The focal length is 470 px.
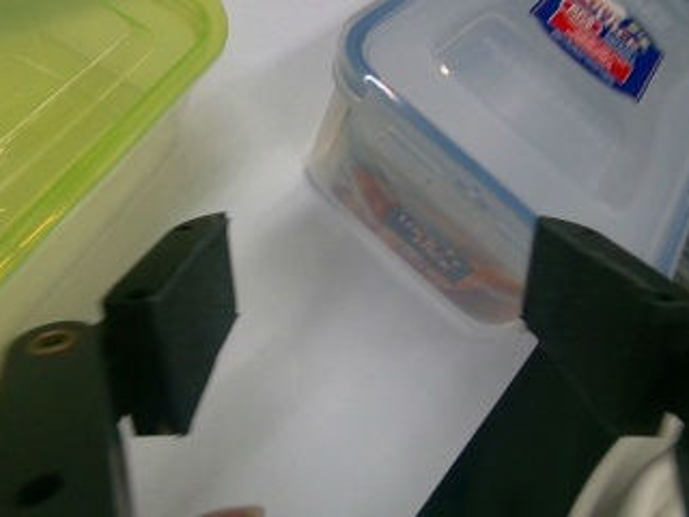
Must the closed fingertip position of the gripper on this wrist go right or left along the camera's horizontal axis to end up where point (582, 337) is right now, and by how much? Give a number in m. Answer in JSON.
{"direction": "right", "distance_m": 0.040}

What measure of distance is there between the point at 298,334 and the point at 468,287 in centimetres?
6.7

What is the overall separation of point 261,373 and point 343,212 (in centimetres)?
7.4

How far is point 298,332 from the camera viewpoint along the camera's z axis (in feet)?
0.548

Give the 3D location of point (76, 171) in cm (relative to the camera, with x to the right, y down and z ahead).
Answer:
(-6.7, -2.2, 11.6)

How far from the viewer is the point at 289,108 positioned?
8.15 inches

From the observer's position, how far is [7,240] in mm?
105

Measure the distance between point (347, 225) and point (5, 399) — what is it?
14.3 centimetres

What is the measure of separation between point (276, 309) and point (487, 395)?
0.088 meters

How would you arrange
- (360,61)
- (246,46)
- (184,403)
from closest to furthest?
(184,403), (360,61), (246,46)

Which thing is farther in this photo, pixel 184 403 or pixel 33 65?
pixel 33 65

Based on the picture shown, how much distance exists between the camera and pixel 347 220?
0.193 m

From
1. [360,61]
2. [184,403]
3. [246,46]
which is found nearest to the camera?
[184,403]

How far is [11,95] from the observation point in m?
0.169

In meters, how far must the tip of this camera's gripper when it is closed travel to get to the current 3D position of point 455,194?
0.048

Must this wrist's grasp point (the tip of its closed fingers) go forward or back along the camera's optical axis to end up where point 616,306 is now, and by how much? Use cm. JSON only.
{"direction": "back", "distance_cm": 2.7}

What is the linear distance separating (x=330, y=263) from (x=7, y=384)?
0.127 metres

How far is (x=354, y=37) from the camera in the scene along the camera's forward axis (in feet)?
0.460

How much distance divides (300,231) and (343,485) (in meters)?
0.092

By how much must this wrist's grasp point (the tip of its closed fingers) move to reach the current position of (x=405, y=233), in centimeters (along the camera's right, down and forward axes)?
(1.8, -0.5, 7.2)

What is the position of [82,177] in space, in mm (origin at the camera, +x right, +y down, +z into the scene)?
(-66, -20, 117)

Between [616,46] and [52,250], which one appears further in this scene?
[616,46]

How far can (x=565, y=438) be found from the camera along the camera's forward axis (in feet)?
0.605

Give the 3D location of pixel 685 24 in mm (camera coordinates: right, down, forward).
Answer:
(156, -107, 210)

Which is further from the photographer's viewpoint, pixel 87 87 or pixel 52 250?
pixel 87 87

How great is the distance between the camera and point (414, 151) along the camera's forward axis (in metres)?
0.142

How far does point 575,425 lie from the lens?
0.618ft
